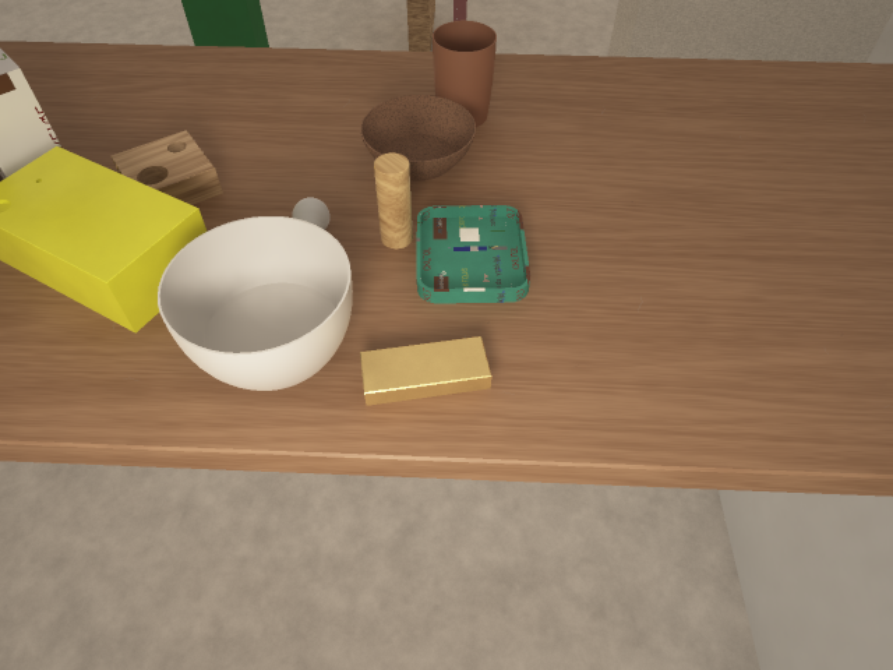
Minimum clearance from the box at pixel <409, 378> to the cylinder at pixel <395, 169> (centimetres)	11.9
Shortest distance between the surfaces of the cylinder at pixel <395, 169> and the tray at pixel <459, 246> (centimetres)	0.4
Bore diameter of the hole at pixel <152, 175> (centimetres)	2.7
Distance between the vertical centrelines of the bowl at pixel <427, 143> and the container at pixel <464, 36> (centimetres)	9.0
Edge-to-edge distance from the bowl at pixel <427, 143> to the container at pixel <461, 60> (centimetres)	0.6
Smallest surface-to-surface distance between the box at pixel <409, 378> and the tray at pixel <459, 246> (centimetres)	4.7
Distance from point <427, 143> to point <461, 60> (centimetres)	8.4
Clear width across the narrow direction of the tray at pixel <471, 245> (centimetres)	8.6
